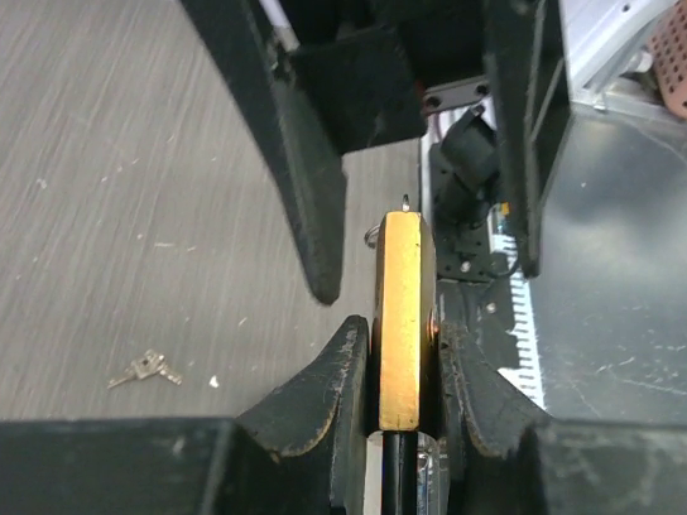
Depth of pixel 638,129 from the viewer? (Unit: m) 0.816 metres.
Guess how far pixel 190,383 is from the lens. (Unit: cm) 50.4 centimetres.
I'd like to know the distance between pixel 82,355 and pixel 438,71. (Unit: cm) 42.6 centimetres.
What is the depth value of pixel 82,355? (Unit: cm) 50.2 centimetres.
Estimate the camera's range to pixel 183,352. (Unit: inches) 20.4 inches.
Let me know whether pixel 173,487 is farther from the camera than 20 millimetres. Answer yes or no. Yes.
